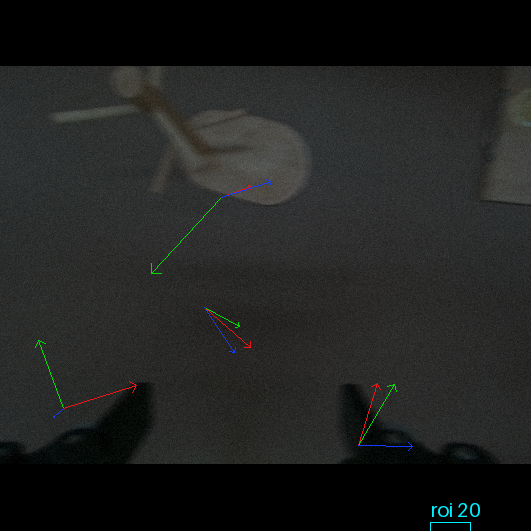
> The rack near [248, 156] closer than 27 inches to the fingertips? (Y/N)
Y
